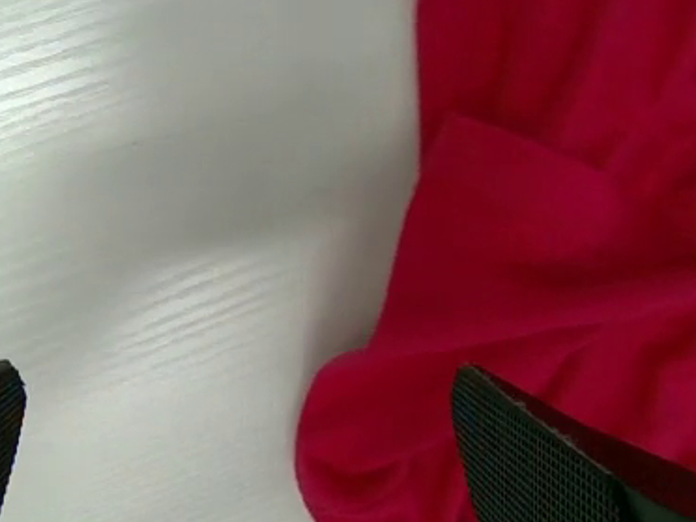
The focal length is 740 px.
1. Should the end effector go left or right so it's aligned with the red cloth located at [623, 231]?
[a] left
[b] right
b
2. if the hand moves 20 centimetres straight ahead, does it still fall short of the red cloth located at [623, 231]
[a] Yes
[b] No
b
